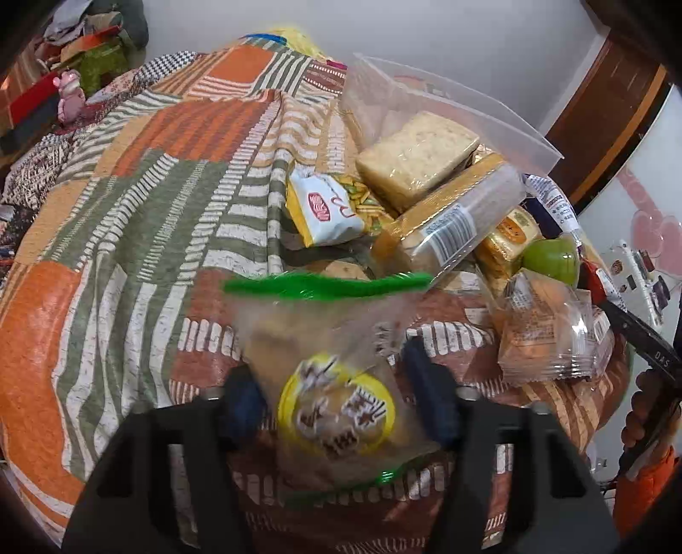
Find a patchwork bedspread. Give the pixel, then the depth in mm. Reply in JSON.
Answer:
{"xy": [141, 200], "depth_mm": 146}

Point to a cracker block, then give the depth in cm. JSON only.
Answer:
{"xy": [418, 149], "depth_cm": 15.1}

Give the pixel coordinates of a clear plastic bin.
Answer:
[448, 111]

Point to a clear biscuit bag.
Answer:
(333,383)

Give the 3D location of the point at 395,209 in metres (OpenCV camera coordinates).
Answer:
(0.034, -0.041, 0.159)

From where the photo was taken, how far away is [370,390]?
7.4 cm

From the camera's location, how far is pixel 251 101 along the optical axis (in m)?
0.30

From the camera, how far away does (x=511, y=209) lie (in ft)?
0.46

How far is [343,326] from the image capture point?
3.36 inches

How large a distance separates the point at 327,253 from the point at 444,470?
0.13 metres

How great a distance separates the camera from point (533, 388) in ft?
0.35

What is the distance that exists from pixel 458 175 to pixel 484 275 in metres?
0.07

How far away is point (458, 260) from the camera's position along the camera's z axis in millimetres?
128

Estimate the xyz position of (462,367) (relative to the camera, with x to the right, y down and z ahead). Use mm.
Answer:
(56, 42, 106)

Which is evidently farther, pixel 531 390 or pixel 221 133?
pixel 221 133

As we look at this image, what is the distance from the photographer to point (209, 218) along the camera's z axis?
0.16m

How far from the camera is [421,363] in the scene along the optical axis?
0.293 ft

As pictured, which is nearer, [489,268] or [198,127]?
[489,268]

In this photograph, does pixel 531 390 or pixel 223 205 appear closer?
pixel 531 390

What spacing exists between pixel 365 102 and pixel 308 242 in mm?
175

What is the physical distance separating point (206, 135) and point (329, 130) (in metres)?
0.13
